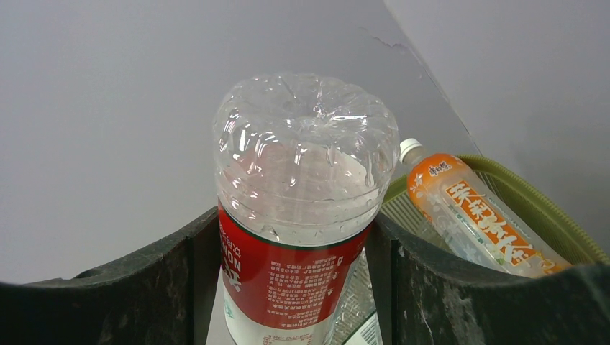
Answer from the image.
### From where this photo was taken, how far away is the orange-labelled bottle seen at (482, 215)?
25.8 cm

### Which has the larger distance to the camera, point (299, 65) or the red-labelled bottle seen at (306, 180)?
point (299, 65)

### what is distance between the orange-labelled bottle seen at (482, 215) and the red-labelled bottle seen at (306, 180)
21.2 cm

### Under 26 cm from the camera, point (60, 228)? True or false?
false

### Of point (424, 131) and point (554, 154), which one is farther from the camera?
point (424, 131)

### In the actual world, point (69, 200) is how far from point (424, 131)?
47.6 cm

